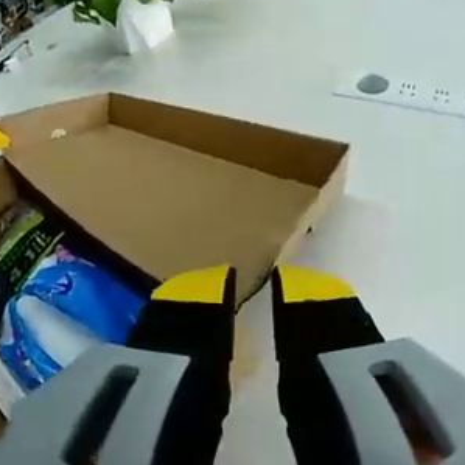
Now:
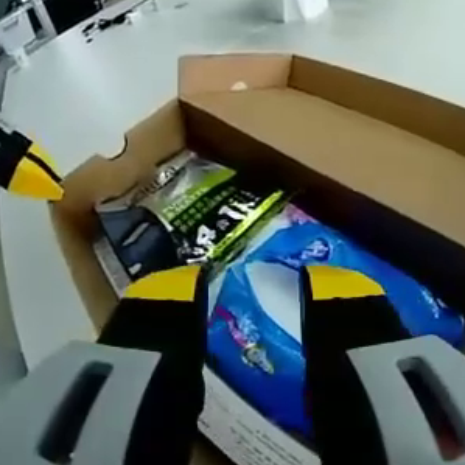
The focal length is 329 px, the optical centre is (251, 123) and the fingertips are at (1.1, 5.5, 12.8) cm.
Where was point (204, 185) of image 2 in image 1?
[22, 231]
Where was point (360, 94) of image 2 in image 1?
[162, 124]
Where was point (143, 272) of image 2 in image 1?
out of view
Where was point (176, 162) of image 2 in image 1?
[11, 212]
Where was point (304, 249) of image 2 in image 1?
[54, 284]
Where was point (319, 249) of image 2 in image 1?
[64, 283]
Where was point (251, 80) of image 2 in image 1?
[70, 125]
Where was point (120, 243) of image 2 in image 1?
out of view
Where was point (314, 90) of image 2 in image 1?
[130, 125]
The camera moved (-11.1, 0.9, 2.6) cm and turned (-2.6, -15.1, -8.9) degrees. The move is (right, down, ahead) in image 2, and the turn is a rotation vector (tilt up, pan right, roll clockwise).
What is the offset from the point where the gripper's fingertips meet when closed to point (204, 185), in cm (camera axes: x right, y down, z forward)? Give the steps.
Same point in image 1: (22, 231)
Lens distortion: too large to triangulate
Depth by eye ≈ 24.9 cm
Right of the camera = (x − centre x) × depth ÷ focal length = (204 − 251) × 24.9 ÷ 329 = -3.6 cm
Down from the camera = (y − centre y) × depth ÷ focal length = (185 − 123) × 24.9 ÷ 329 = 4.7 cm
From the fingertips = (right, down, depth) − fingertips = (-3.6, 4.7, 24.9) − (1.1, 5.5, 12.8) = (-4.7, -0.8, 12.1) cm
Would the fingertips close on that exact spot? no
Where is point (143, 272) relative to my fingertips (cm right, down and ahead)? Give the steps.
Same point in image 1: out of view, so can't triangulate
Depth by eye ≈ 18.9 cm
Right of the camera ≈ -6.9 cm
Down from the camera ≈ 9.7 cm
From the fingertips = (right, down, depth) − fingertips = (-6.9, 9.7, 18.9) − (1.1, 5.5, 12.8) = (-8.0, 4.2, 6.1) cm
Would the fingertips close on that exact spot? no
